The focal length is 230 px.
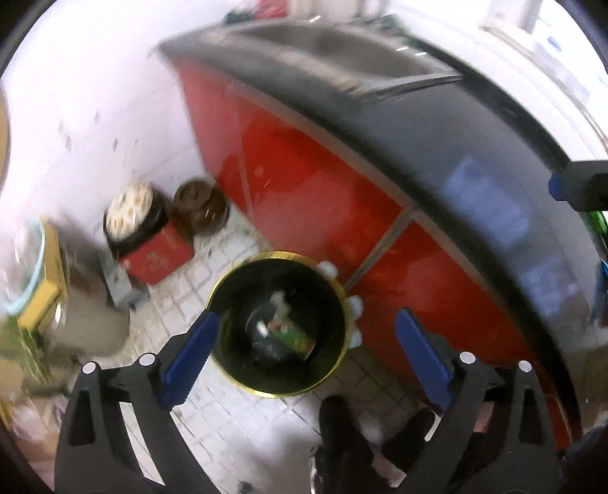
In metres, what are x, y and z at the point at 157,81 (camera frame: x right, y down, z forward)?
(-0.475, -0.541, 0.500)

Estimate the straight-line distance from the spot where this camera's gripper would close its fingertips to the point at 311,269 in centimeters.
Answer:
26.1

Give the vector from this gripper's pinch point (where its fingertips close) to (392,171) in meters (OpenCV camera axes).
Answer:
(0.077, -0.101, 0.053)

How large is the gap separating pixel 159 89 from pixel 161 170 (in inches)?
13.49

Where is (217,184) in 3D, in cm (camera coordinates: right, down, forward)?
(-35.4, -26.4, 89.8)

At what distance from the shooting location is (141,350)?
0.70 metres

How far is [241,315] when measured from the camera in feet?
1.60

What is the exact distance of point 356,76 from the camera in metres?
0.21

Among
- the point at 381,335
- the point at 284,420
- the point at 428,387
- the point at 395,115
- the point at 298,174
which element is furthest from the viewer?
the point at 284,420

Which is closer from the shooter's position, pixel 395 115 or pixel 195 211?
pixel 395 115

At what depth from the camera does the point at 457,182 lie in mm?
164

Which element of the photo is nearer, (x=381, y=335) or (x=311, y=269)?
(x=311, y=269)

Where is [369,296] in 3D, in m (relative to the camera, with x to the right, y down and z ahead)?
(0.134, 0.099, 0.453)

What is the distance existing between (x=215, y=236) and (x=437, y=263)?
87.6cm

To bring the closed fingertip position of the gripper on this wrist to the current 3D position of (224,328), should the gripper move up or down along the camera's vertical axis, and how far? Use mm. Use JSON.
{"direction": "down", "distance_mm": 125}

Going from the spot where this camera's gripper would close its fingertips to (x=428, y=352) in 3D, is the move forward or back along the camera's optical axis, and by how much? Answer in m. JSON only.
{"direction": "back", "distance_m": 0.054}

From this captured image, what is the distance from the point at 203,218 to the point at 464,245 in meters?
0.85

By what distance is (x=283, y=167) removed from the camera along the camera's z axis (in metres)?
0.40

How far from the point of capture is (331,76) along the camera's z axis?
21.7cm

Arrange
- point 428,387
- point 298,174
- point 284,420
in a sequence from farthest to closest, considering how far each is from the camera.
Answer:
point 284,420 → point 298,174 → point 428,387

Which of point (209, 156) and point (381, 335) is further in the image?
point (209, 156)

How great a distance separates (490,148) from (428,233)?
0.15 meters

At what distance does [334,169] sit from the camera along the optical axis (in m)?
0.29

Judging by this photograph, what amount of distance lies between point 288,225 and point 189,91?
0.52 meters

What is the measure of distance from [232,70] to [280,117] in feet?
0.35

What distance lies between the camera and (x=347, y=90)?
209 mm

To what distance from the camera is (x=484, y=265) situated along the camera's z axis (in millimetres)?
156
